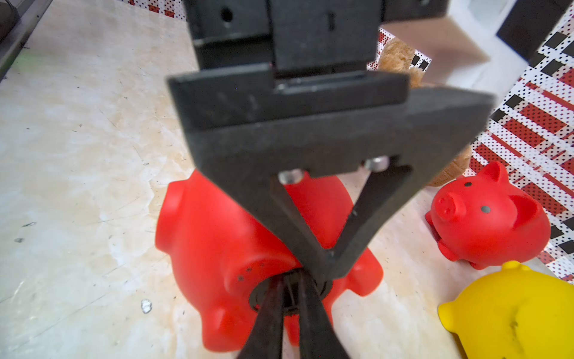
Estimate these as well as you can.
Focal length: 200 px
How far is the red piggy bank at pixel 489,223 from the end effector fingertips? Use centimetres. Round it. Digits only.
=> 26
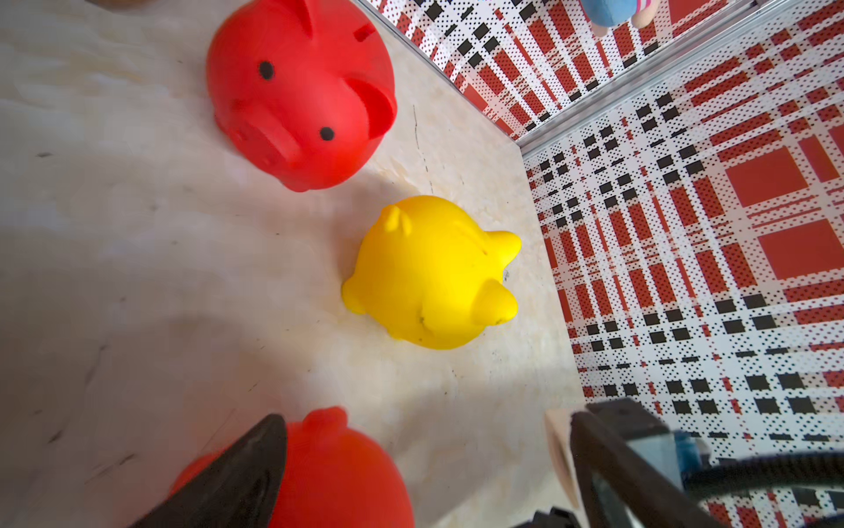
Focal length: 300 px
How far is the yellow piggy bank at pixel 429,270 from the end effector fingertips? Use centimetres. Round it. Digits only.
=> 10
